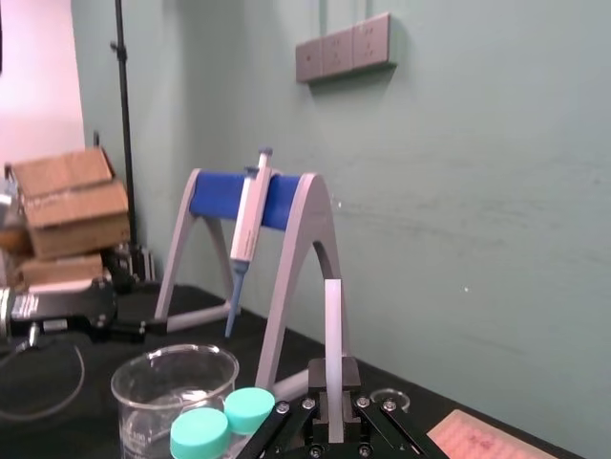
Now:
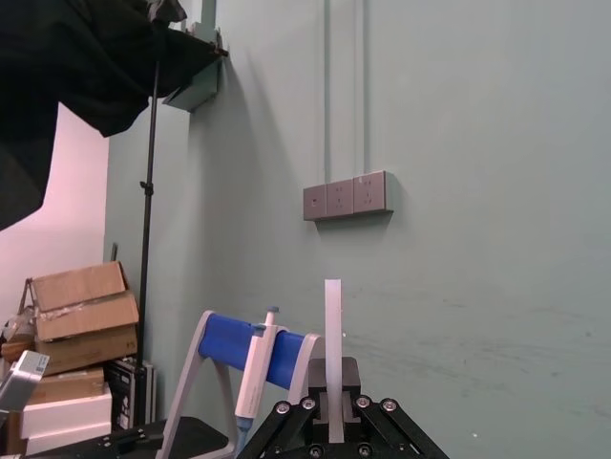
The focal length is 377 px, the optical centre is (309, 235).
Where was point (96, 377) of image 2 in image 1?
[95, 262]
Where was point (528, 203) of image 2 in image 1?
[554, 39]
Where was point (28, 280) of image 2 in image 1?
[7, 166]
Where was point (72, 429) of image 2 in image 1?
hidden
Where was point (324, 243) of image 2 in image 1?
[319, 108]
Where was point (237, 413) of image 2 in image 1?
[232, 257]
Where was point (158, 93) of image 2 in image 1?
out of view
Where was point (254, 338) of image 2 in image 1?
[246, 181]
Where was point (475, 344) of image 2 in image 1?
[476, 202]
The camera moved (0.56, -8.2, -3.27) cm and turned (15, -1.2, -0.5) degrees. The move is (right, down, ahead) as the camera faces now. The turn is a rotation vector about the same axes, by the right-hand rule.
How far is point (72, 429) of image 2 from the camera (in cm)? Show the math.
Match in image 1: hidden, so can't triangulate
Depth: about 147.2 cm
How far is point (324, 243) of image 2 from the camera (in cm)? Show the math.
Match in image 1: (319, 108)
Lens distortion: small
Corrected for the turn = (319, 108) rotated by (-15, 1.2, 0.5) degrees = (327, 211)
Parallax in y = 211 - 243 = -32 px
Pixels from centre = 211 - 235 = -24 px
Depth = (focal length * move down - pixels from centre * move ahead) / parallax = (377 * (-8.2) - (-24) * (-3.27)) / (-32) = (-3091.4 - 78.48) / (-32) = -3169.88 / (-32) = 99.1 cm
